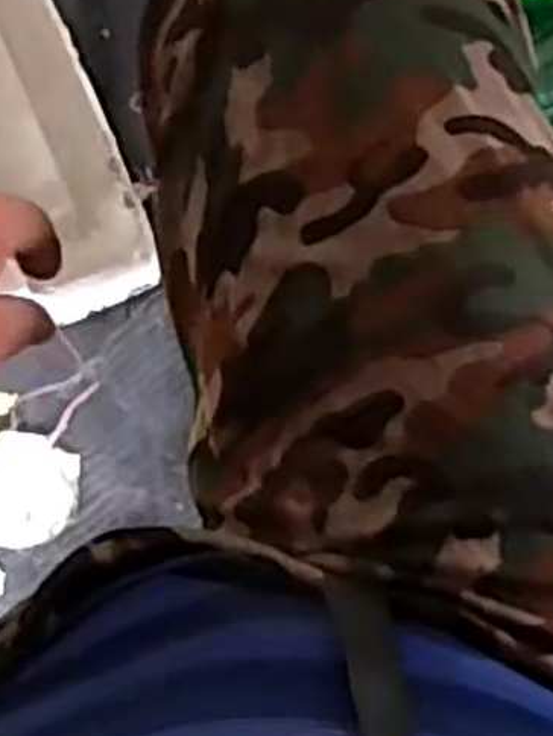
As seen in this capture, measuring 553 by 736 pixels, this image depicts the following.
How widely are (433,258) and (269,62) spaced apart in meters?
0.100

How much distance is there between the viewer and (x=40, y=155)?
2.459 feet

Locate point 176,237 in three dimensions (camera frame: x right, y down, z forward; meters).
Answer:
(-0.043, -0.057, 0.509)

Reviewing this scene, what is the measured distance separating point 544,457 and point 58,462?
1.649ft

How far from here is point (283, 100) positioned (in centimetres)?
44.4

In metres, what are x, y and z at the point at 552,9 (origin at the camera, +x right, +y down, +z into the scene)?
(0.212, -0.275, 0.881)

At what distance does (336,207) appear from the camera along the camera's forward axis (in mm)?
440

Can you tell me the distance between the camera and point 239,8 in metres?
0.449

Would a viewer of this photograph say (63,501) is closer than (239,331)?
No

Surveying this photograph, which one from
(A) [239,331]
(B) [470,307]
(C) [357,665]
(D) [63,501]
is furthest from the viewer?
(D) [63,501]

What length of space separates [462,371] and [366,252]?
0.183ft

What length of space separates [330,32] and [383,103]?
3.5 centimetres

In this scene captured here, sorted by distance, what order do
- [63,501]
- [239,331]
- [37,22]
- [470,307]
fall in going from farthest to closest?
1. [63,501]
2. [37,22]
3. [239,331]
4. [470,307]

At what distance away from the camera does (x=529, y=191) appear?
1.426 feet

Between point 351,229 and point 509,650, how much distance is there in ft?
0.516

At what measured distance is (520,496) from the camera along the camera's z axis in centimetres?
42.5

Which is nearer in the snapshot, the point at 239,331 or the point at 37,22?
the point at 239,331

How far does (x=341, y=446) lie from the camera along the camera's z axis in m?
0.446

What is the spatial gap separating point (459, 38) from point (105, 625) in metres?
0.252

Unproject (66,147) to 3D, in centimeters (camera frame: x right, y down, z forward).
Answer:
(-13.6, -14.2, 74.8)

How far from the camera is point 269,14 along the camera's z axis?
1.444 feet

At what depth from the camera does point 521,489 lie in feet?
1.395

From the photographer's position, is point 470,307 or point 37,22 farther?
point 37,22
